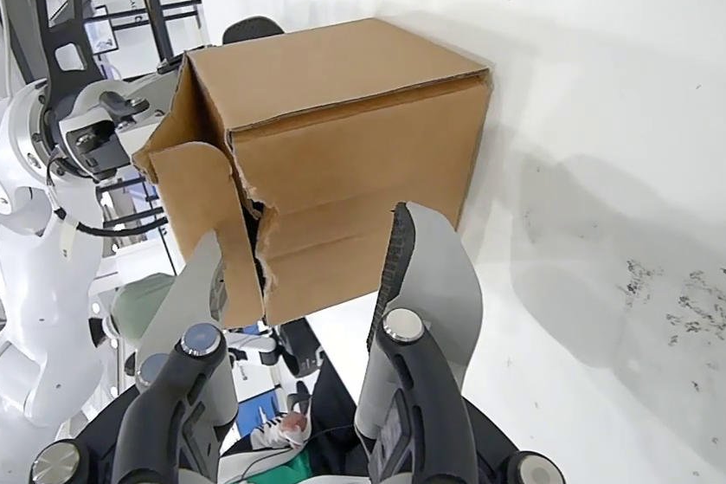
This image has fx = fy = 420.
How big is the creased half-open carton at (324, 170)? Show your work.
Real span ≈ 10.2 cm
Opposite edges: (161, 200), (476, 143)
Span in the image = √((476 - 161)² + (200 - 143)²) = 320 px
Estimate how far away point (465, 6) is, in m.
0.12
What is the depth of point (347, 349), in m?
0.38
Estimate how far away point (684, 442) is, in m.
0.10
